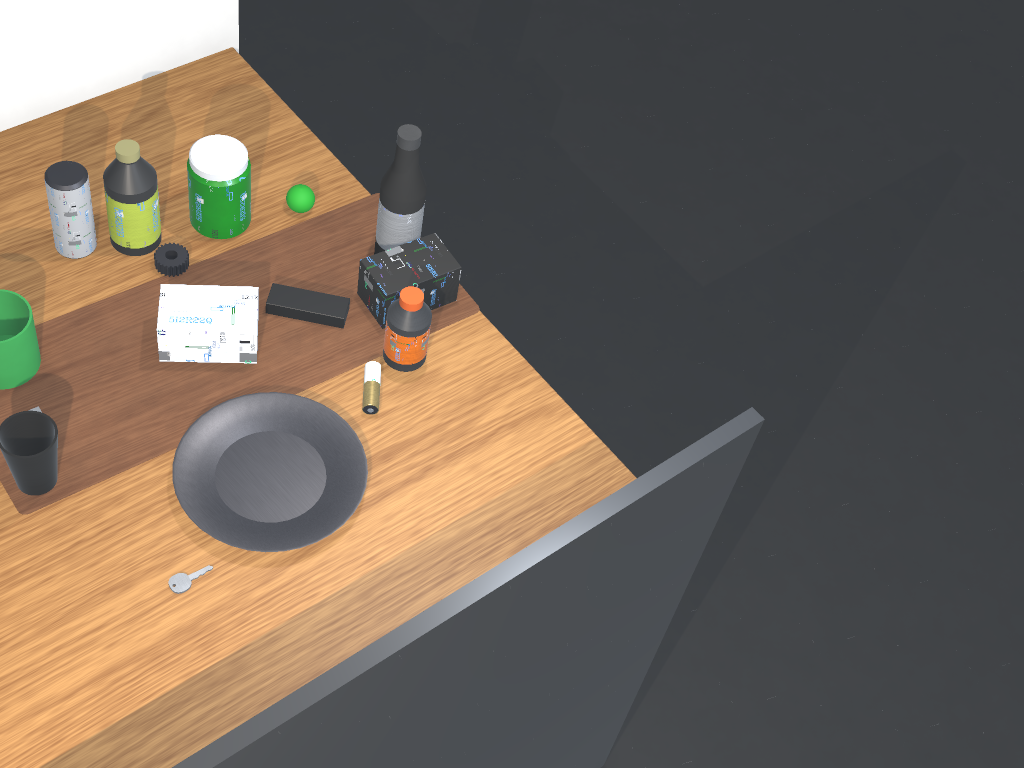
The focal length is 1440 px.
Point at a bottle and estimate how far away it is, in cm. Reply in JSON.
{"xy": [407, 331], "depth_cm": 180.0}
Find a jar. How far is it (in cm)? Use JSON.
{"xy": [219, 187], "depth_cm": 187.5}
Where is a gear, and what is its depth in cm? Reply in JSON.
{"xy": [171, 259], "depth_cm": 192.5}
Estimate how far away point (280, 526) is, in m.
1.690
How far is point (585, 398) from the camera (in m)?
2.750
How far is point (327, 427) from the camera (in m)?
1.777
